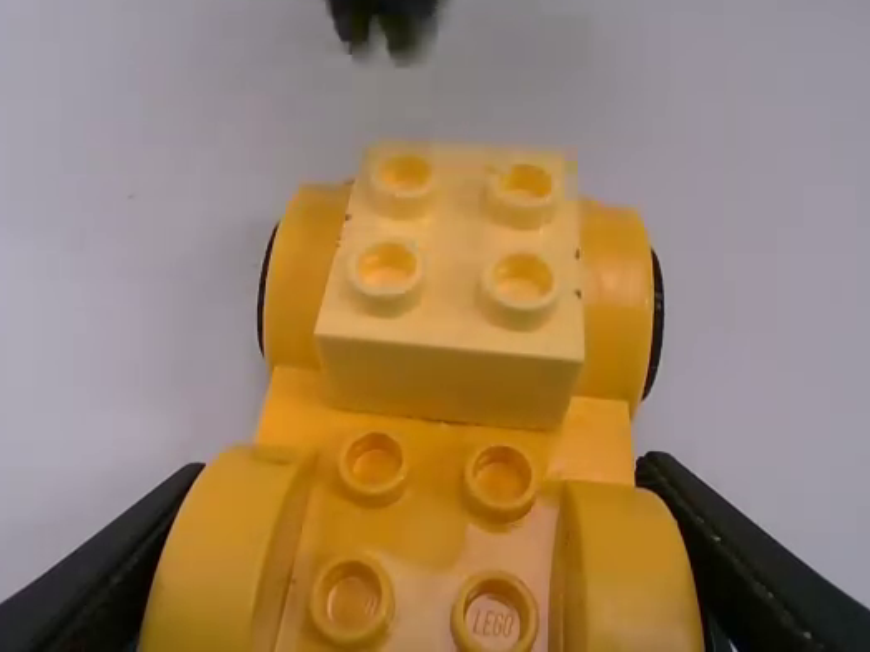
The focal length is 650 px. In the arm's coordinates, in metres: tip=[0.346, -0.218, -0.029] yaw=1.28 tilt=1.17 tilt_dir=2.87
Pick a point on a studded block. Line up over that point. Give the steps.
Studded block: pixel (449, 377)
Going straight down, the gripper lands at: (422, 495)
Gap right in the picture ≈ 0.005 m
Gap up in the picture ≈ 0.006 m
Picture right, in the arm's axes = (cos(yaw), sin(yaw)) = (cos(1.28), sin(1.28)) = (0.287, 0.958)
Picture up, in the arm's axes = (-sin(yaw), cos(yaw)) = (-0.958, 0.287)
Move = gap right × picture right + gap up × picture up = 0.005 × (0.287, 0.958) + 0.006 × (-0.958, 0.287) = (-0.004, 0.007) m
Goal = tip + move = (0.346, -0.218) + (-0.004, 0.007) = (0.342, -0.211) m
Distance to move = √((-0.004)² + 0.007²) = 0.008 m
Lined up already (within 0.02 m)? 0.008 < 0.02, so yes
